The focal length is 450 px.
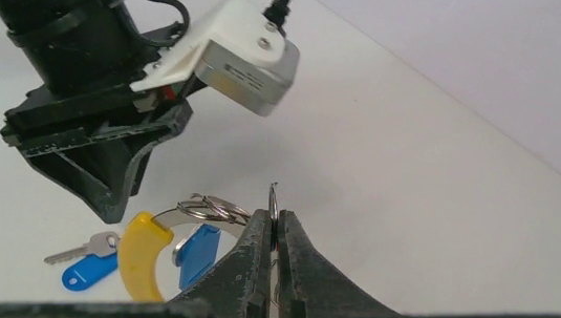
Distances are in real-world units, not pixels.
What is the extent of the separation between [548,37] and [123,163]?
1.839ft

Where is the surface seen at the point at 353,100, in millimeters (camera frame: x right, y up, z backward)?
(98, 78, -604)

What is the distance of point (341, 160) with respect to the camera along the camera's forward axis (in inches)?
19.81

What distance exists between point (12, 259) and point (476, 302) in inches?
15.12

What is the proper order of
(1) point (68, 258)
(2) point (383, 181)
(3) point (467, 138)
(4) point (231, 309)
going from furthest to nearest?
(3) point (467, 138), (2) point (383, 181), (1) point (68, 258), (4) point (231, 309)

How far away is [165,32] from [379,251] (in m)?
0.276

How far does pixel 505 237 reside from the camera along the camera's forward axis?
48.4cm

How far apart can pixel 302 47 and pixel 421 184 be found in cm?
28.1

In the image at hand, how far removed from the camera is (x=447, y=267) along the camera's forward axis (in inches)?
16.88

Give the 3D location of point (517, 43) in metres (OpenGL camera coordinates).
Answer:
(0.317, 0.154, -0.603)

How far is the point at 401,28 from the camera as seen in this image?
0.718 m

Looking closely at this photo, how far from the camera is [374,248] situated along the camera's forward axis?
1.377 feet

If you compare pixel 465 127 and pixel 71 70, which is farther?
pixel 465 127

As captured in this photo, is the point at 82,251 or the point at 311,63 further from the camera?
the point at 311,63

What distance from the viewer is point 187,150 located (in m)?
0.447

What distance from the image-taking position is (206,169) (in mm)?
435

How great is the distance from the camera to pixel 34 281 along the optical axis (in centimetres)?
30.9

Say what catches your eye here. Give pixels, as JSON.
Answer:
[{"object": "blue key", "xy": [197, 253]}]
